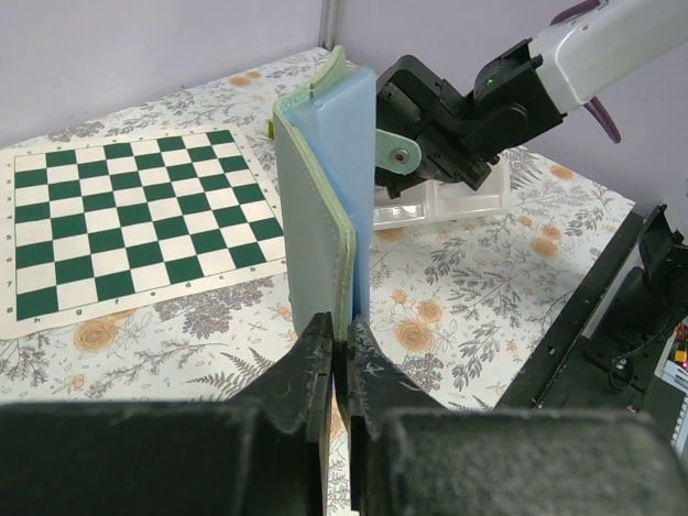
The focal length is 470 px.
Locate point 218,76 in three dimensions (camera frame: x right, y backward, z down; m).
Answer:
(-0.232, -0.878, -0.336)

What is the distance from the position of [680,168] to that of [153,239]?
781mm

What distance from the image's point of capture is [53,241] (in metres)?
0.539

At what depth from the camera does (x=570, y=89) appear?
363mm

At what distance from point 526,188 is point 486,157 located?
0.372 meters

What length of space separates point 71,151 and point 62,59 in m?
0.125

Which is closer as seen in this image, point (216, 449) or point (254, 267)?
point (216, 449)

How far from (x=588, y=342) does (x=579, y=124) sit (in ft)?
1.423

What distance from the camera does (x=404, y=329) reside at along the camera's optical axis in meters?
0.517

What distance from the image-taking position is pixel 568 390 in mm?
487

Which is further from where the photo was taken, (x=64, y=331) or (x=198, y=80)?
(x=198, y=80)

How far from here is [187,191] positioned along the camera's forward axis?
633 millimetres

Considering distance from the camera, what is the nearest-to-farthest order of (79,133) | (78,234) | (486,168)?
(486,168) → (78,234) → (79,133)

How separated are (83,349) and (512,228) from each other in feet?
1.810

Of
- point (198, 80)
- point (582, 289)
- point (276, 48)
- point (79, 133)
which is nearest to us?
point (582, 289)

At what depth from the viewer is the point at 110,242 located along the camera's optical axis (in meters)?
0.551

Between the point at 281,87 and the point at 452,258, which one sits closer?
the point at 452,258

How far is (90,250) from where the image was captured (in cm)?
53.8

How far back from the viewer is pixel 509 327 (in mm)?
539

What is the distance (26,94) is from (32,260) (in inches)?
10.82

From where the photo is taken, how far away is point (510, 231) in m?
0.664

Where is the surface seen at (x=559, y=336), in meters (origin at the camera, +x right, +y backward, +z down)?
(0.249, -0.542, 0.090)

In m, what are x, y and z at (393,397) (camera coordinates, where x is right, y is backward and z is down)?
(0.009, -0.082, 0.024)
